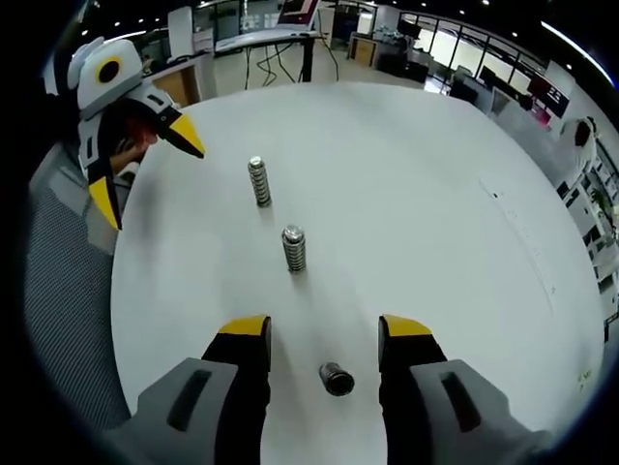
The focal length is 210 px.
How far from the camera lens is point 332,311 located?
157mm

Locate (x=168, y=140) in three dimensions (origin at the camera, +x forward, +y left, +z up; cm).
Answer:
(15.2, 15.0, 8.8)

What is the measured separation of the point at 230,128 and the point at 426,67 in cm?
507.8

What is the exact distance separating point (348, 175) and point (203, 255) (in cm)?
18.9

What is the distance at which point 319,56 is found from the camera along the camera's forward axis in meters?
3.712

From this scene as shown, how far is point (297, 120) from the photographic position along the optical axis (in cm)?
32.3

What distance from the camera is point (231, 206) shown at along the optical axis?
0.690ft

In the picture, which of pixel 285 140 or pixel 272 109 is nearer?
pixel 285 140

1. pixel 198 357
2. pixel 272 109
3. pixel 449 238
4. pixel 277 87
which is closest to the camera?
pixel 198 357

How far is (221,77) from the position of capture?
2367mm

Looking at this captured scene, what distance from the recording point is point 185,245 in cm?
18.0

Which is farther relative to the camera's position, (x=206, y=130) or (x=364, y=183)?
(x=206, y=130)

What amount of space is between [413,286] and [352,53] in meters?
5.621

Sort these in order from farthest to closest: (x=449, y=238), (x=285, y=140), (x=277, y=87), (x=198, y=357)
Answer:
(x=277, y=87), (x=285, y=140), (x=449, y=238), (x=198, y=357)

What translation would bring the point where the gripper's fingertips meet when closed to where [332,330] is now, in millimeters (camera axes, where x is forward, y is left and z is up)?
(23, -7, -19)

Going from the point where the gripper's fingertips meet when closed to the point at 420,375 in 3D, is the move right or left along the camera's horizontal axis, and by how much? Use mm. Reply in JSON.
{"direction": "right", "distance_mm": 31}

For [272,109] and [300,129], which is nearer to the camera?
[300,129]

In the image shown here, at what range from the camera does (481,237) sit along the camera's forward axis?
0.682ft

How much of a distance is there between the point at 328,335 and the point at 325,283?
0.045m

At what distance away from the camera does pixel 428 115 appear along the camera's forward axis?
0.409 m

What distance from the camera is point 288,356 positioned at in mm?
134

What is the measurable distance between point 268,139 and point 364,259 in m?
0.227

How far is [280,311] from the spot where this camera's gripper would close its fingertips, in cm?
4.5

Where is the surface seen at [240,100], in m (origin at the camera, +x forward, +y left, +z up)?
(0.381, 0.178, 0.295)

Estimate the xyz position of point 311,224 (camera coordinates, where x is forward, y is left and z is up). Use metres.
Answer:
(0.204, 0.006, 0.004)

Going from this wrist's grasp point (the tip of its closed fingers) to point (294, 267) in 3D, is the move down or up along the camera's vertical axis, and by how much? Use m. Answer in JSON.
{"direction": "up", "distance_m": 0.029}

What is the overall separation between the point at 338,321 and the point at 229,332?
0.310ft
